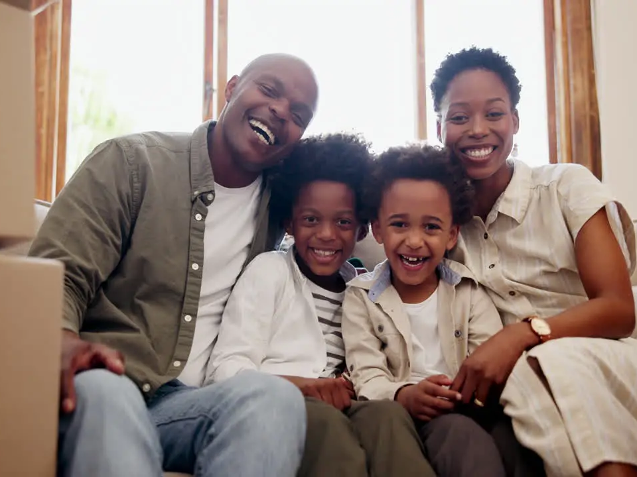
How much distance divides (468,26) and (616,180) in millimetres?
1068

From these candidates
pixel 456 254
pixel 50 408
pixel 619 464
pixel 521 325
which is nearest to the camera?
pixel 50 408

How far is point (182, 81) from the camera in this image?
127 inches

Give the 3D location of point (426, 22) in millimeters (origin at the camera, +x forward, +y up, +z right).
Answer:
(3379, 1089, 543)

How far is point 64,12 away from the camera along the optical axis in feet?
9.99

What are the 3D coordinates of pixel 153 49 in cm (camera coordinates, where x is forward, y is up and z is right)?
(324, 93, -81)

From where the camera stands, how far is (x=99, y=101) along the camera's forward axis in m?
3.11

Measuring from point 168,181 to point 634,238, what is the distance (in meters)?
0.93

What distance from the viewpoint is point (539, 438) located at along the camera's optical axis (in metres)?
0.98

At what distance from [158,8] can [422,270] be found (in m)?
2.46

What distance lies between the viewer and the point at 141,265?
1.23 metres

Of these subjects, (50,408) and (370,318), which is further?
(370,318)

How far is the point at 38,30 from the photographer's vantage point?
2931mm

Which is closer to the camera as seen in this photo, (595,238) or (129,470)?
(129,470)

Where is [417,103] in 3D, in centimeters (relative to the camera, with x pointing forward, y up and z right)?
(332, 67, 49)

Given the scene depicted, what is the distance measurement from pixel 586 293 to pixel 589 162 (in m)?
2.03

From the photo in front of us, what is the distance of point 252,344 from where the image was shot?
1223mm

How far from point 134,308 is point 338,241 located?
0.45m

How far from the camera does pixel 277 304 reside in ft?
4.37

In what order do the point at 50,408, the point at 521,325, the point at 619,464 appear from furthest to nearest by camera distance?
the point at 521,325 → the point at 619,464 → the point at 50,408

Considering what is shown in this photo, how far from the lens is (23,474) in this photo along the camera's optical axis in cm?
66

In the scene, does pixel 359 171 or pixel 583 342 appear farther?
pixel 359 171

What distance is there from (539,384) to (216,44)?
2614mm
